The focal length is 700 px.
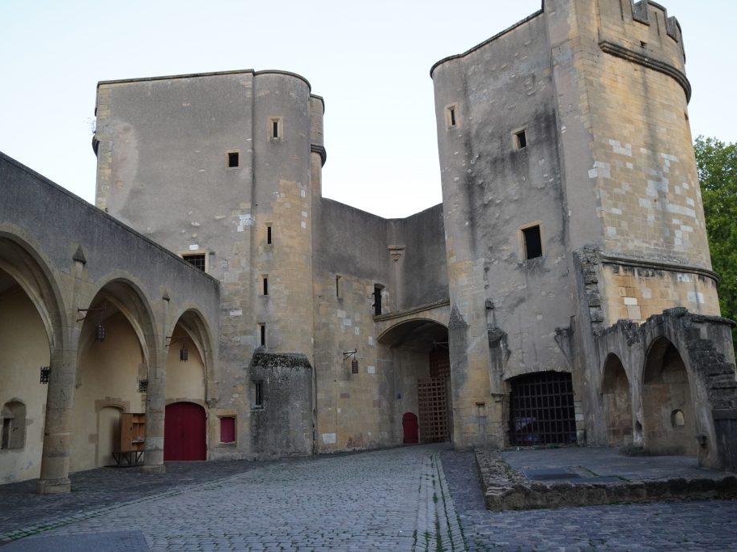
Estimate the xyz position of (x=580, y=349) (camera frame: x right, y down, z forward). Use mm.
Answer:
(5113, 1777, 16968)

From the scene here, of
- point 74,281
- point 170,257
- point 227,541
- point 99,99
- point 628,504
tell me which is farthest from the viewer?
point 99,99

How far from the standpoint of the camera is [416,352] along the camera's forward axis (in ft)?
86.5

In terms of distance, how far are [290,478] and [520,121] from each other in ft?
38.9

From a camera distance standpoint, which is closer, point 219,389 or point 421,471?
point 421,471

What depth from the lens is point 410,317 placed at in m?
23.3

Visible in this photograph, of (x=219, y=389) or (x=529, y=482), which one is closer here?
(x=529, y=482)

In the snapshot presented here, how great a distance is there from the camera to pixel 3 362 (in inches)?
546

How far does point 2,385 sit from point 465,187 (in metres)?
13.1

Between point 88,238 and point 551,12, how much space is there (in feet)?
43.9

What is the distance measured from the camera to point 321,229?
2359 centimetres

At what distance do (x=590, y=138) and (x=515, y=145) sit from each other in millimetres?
2728

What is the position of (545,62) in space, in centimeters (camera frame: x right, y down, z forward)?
(488, -588, 1939)

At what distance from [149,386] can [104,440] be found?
3.01 meters

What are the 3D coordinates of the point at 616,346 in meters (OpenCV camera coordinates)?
(4.97, 1.41, 14.12)

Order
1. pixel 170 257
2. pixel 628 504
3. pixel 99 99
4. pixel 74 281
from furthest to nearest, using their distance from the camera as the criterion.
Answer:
1. pixel 99 99
2. pixel 170 257
3. pixel 74 281
4. pixel 628 504

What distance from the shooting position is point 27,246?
1138 cm

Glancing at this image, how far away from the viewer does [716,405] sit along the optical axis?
921 cm

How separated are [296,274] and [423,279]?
18.1 feet

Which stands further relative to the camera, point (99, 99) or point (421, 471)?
point (99, 99)

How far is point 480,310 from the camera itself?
1971cm

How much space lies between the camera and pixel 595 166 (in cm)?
1728

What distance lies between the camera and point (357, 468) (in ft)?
50.1
